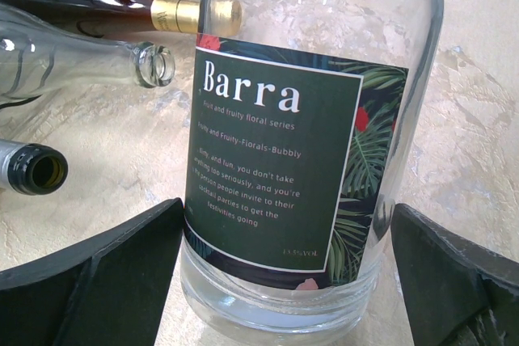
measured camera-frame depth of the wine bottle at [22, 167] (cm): 18.6
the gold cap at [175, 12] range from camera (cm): 30.4
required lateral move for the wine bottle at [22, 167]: left
